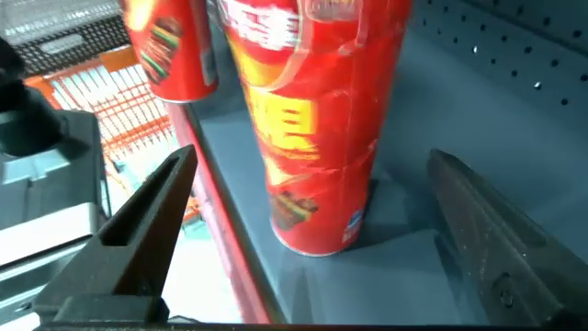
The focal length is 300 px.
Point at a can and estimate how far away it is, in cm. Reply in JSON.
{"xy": [168, 28], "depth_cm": 23.3}
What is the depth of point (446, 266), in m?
0.21
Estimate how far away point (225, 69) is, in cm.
37.9
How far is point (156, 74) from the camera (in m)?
0.26
